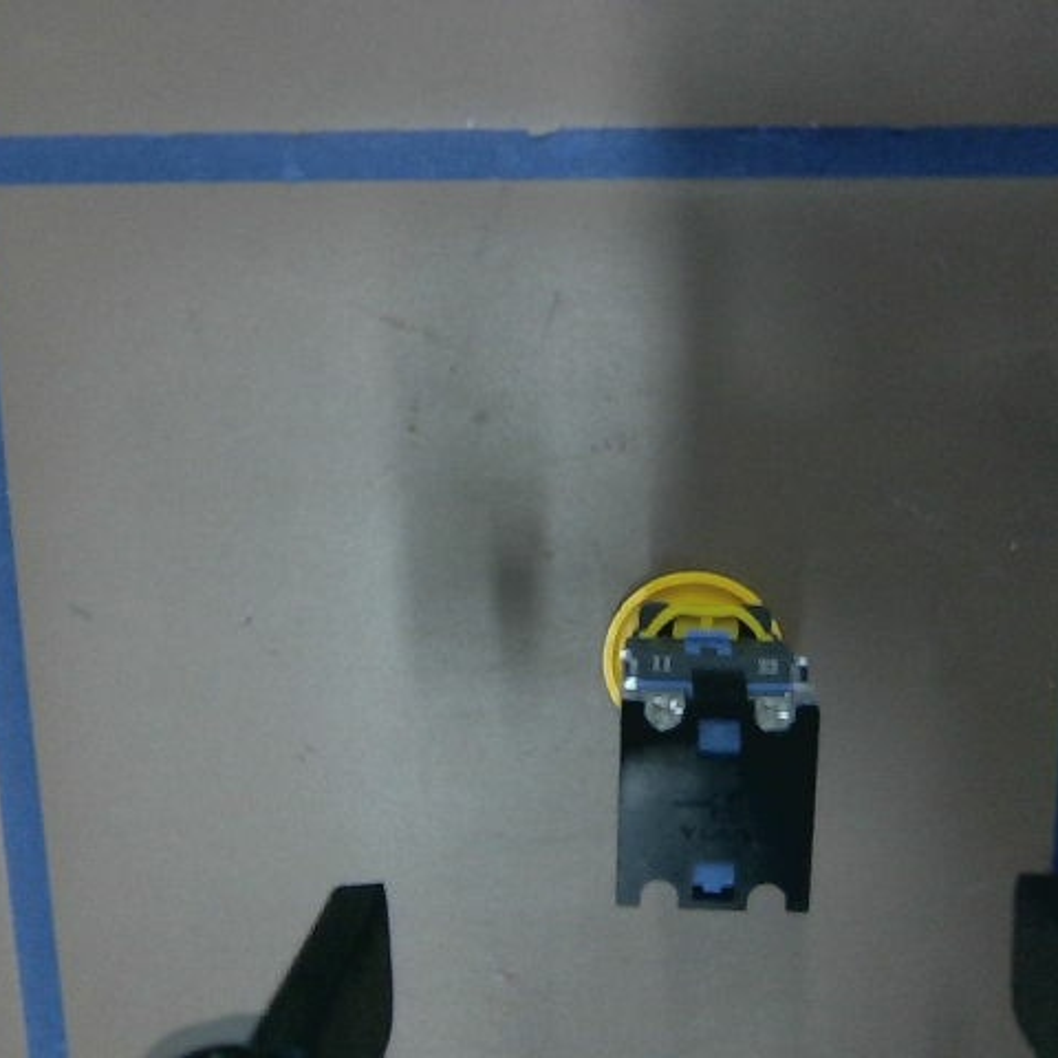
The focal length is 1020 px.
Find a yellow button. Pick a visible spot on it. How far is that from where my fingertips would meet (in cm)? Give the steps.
Where the fingertips would meet: at (693, 899), depth: about 16.0 cm
Yellow button: at (708, 761), depth: about 15.1 cm
Ahead = object depth - fingertip depth = 15.1 - 16.0 = -0.9 cm
Right of the fingertips: about 0.1 cm
Down from the fingertips: about -2.4 cm
Distance = sqrt(ahead^2 + right^2 + down^2) = sqrt((-0.9)^2 + 0.1^2 + (-2.4)^2) = 2.6 cm
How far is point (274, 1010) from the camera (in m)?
0.11
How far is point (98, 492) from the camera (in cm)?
22.1
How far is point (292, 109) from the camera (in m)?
0.21
